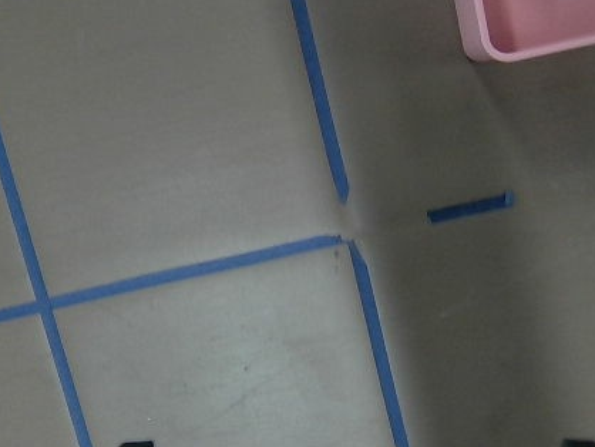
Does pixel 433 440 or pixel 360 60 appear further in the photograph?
pixel 433 440

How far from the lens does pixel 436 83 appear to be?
460 millimetres

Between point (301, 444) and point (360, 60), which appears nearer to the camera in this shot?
point (360, 60)

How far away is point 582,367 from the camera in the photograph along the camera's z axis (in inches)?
18.94

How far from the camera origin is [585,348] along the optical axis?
0.48 metres

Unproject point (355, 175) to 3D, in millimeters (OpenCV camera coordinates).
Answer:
(42, -34, 474)

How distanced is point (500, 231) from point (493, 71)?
0.11 metres

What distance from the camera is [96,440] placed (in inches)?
20.44

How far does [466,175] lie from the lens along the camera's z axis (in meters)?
0.47

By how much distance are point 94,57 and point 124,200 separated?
104mm

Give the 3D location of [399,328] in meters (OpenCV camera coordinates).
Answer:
(0.075, 0.077, 0.487)

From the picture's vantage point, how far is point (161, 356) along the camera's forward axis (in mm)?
505

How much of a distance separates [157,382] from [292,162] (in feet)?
0.65

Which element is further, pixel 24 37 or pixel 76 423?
pixel 76 423

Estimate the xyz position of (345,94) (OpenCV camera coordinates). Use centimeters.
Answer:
(3.4, -9.1, 46.6)

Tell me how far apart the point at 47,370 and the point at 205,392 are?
4.86 inches

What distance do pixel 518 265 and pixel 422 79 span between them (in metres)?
0.15

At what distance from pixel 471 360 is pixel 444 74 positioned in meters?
0.21

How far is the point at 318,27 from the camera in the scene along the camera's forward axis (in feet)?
1.51

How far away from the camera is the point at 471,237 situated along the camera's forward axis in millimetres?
474

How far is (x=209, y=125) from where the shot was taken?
0.48 metres
